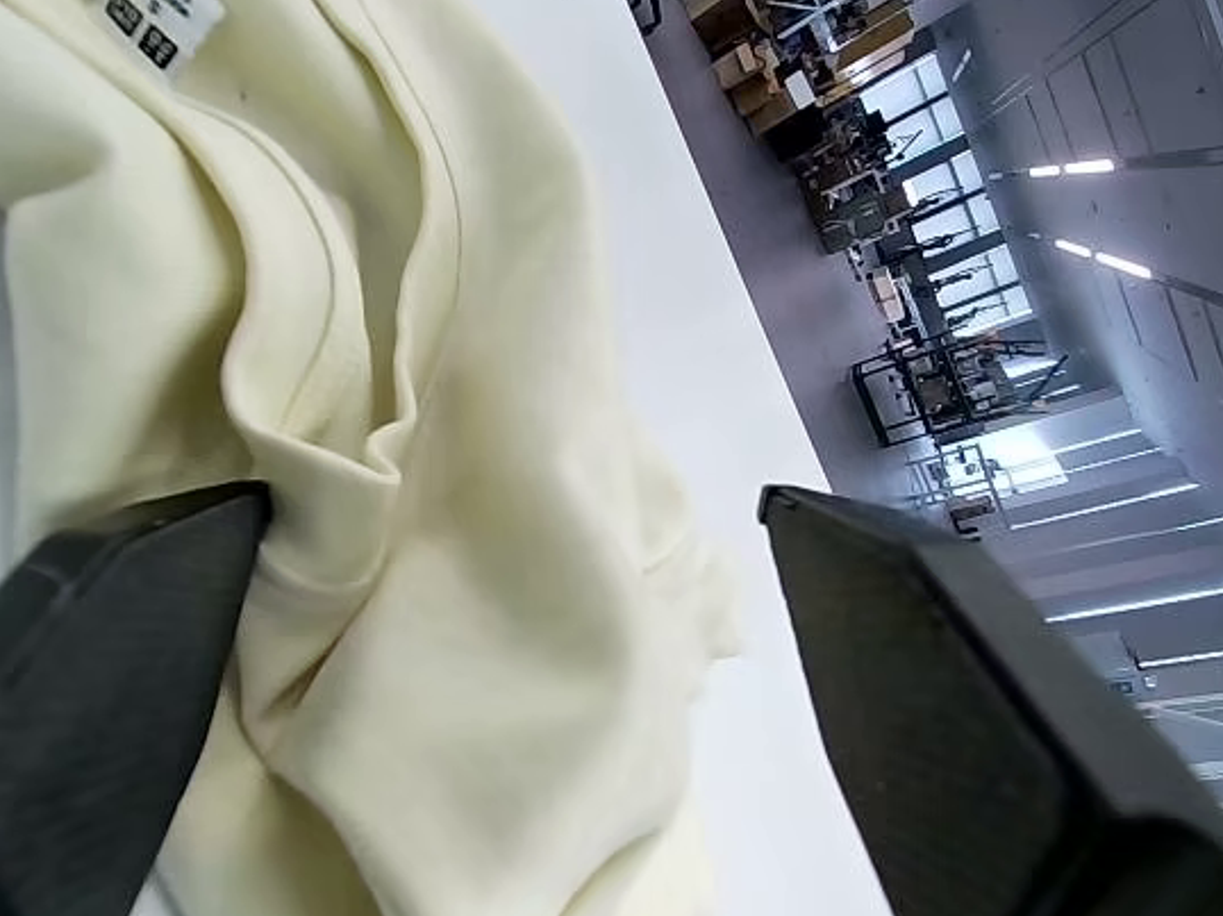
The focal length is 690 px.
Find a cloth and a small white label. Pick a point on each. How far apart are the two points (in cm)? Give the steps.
Cloth: pixel (303, 264), depth ≈ 9.3 cm
Small white label: pixel (155, 7), depth ≈ 9.8 cm
Gap in the image plane ≈ 4.4 cm
Depth gap = 9.8 - 9.3 = 0.5 cm
Straight-line distance = √(gap in the image plane² + depth gap²) = √(4.4² + 0.5²) = 4.4 cm
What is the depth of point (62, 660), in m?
0.05
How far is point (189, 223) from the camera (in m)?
0.08
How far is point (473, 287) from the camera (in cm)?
12.3
